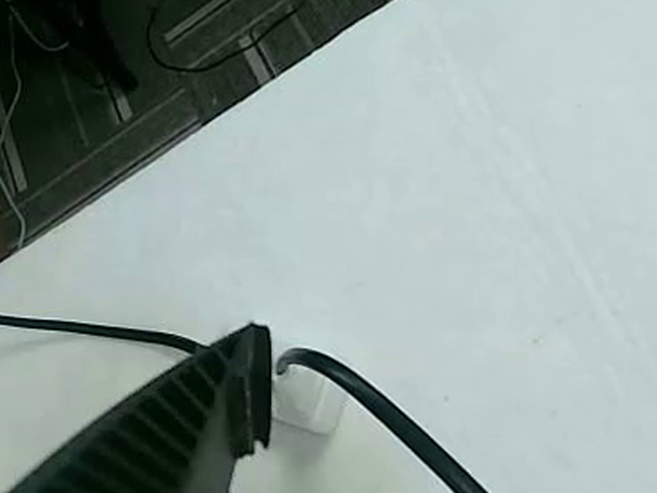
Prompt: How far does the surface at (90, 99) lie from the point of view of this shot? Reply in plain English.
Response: Depth: 1530 millimetres.

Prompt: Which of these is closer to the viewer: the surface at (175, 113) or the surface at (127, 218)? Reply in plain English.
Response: Looks like the surface at (127, 218).

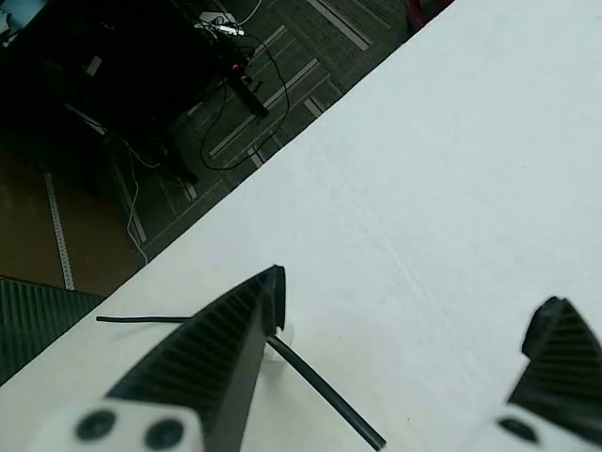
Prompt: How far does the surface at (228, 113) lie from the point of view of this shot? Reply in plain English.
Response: Depth: 1558 millimetres.

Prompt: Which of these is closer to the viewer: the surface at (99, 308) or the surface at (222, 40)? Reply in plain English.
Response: Looks like the surface at (99, 308).

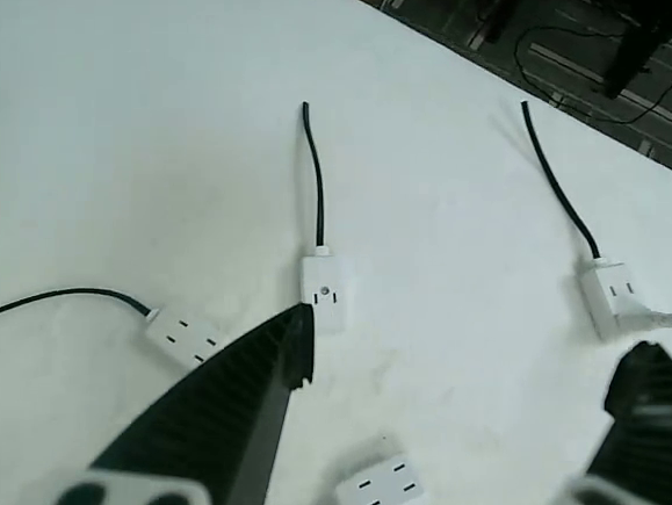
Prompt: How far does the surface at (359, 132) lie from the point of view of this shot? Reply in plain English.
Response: Depth: 410 millimetres.

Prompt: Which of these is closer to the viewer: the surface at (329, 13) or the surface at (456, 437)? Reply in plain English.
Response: Looks like the surface at (456, 437).

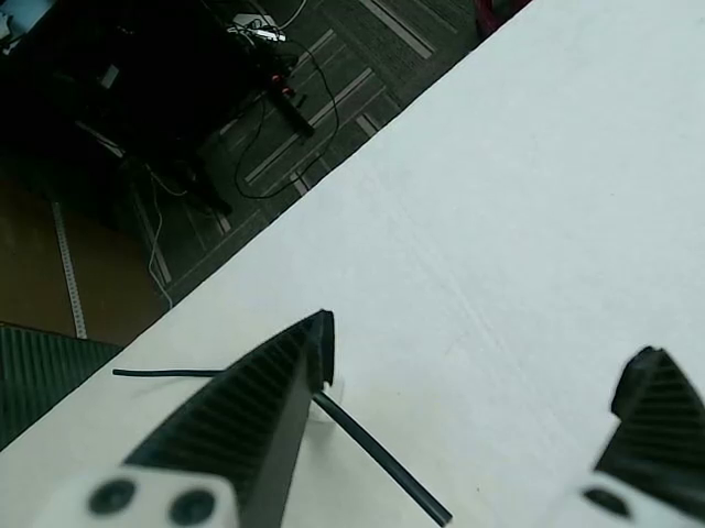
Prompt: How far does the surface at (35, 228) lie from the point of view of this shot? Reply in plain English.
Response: Depth: 1291 millimetres.

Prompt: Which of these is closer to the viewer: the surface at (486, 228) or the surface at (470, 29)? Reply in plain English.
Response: Looks like the surface at (486, 228).

